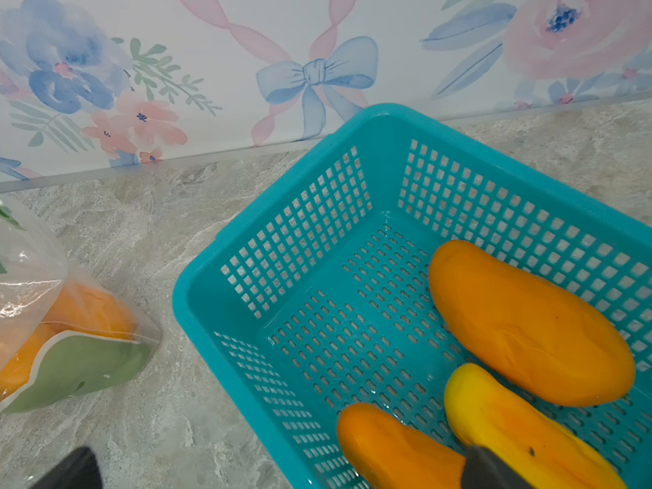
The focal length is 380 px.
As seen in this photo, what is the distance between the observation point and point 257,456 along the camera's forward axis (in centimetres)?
32.6

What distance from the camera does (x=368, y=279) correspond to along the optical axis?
0.398 m

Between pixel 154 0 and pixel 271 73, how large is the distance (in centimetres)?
14.2

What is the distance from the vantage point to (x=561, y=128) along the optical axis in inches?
18.37

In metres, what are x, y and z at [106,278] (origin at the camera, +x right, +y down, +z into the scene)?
(-0.274, 0.039, 0.444)

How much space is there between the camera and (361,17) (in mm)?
410

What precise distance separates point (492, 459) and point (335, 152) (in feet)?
0.981

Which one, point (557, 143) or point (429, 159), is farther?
point (557, 143)

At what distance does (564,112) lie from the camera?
48.1 centimetres

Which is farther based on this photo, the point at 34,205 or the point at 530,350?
the point at 34,205

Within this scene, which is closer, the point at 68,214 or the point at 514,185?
the point at 514,185

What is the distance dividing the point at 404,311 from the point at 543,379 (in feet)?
0.402

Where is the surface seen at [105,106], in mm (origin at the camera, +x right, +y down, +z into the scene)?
(-295, -171, 479)

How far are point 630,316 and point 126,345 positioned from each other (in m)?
0.412

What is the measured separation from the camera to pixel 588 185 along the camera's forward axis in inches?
16.63

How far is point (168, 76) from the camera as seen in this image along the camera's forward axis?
0.452m

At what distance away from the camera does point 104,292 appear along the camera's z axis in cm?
35.4

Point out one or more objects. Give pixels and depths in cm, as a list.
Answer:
- teal basket [379, 115]: 36.6 cm
